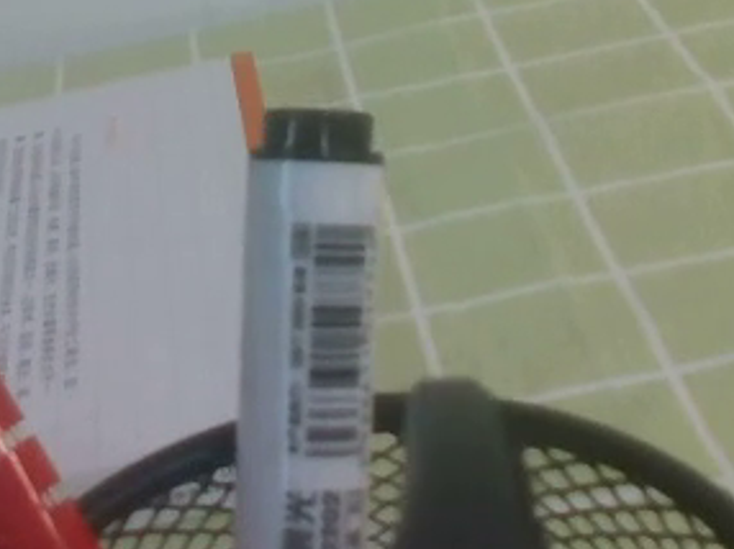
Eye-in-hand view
depth at the point at (x=358, y=501): 173 mm
depth at the point at (x=11, y=519): 162 mm
depth at the point at (x=155, y=216): 403 mm
depth at the point at (x=281, y=368): 170 mm
depth at the point at (x=727, y=37): 470 mm
depth at the point at (x=411, y=162): 438 mm
